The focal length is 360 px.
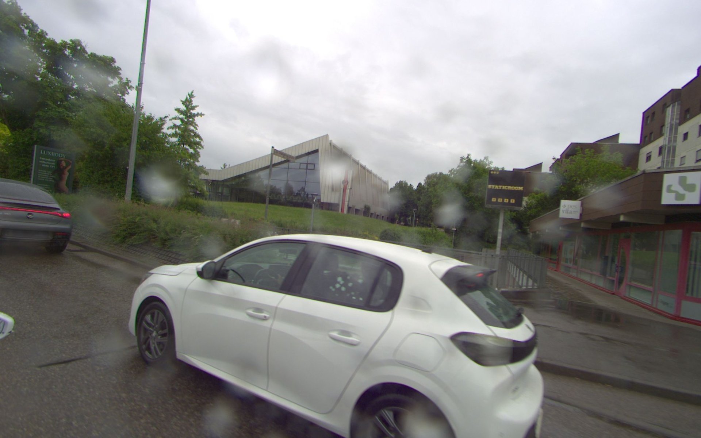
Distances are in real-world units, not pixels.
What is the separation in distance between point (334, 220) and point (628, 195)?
41.9m

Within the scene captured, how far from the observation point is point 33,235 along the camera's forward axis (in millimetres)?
7441

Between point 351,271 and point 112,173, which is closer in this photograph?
point 351,271

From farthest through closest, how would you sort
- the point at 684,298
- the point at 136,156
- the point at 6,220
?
the point at 136,156
the point at 684,298
the point at 6,220

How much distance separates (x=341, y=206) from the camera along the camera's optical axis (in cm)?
5915

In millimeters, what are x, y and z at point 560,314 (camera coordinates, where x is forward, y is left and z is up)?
(9133, -5273, -2093)

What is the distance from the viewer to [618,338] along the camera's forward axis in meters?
6.99

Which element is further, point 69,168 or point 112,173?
point 69,168

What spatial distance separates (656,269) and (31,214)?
17018mm

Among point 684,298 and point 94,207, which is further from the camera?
point 94,207

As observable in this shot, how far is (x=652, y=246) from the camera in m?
12.5

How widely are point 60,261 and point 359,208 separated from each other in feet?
226

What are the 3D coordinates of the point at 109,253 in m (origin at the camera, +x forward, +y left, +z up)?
(9.12, 6.13, -0.60)

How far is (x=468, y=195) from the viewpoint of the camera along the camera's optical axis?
146ft

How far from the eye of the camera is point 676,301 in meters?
10.2

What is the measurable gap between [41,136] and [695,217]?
83.0 ft

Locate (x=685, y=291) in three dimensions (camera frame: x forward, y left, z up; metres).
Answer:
(10.08, -9.33, -1.69)

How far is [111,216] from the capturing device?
10.3 m

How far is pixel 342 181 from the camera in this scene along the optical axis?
195ft

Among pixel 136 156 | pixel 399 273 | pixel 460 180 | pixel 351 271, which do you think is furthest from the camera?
pixel 460 180

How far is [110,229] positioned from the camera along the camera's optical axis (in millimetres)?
10271

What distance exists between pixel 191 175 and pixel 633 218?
91.3 ft

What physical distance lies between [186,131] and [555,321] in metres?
30.0
